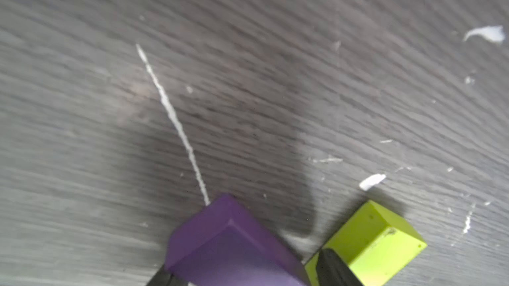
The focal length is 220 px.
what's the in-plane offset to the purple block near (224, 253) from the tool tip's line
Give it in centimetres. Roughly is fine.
left: 1cm, up: 2cm
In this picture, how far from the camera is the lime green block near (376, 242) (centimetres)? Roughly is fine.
9cm
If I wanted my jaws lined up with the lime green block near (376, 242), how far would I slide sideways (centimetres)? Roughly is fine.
right: 5cm
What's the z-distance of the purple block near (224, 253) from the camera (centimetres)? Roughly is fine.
8cm
